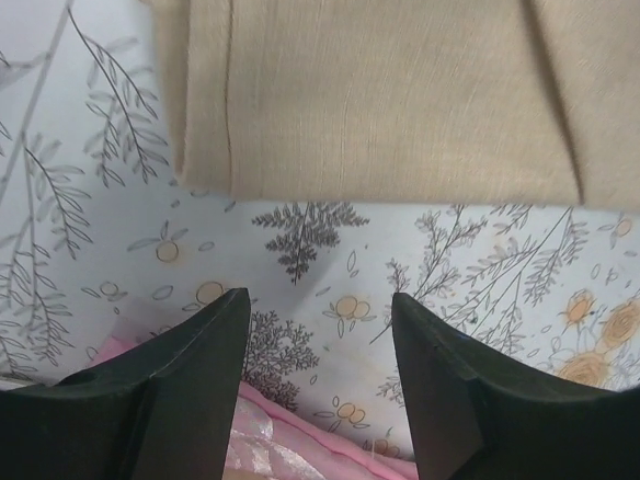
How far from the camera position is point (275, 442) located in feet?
0.57

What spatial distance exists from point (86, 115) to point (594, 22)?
177mm

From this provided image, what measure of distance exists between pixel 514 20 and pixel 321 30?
6.8 centimetres

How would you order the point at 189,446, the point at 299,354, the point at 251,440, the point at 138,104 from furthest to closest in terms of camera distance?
the point at 299,354
the point at 251,440
the point at 138,104
the point at 189,446

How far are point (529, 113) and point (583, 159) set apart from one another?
0.03m

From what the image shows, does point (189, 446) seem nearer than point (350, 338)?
Yes

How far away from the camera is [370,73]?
0.16 m

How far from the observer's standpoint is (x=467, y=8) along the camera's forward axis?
0.485 feet

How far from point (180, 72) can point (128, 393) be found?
11.5cm

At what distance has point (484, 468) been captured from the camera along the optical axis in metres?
0.07

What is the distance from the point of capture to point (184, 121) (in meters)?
0.15

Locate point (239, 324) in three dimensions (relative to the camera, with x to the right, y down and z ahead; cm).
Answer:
(-2.5, 2.7, 13.6)

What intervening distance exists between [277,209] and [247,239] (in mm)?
17

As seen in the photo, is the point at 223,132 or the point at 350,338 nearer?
the point at 223,132

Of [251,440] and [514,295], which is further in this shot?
[514,295]

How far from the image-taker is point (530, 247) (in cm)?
20.6

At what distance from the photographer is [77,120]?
0.14m

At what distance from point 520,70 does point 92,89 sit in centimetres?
14.8

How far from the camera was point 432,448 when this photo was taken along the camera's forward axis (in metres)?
0.09

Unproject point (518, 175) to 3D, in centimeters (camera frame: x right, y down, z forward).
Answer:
(7.9, -2.6, 17.1)

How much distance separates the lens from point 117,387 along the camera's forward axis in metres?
0.07

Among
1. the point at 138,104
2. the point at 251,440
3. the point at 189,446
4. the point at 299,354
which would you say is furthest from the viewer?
the point at 299,354

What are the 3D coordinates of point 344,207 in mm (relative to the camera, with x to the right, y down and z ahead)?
(10, -13, 175)
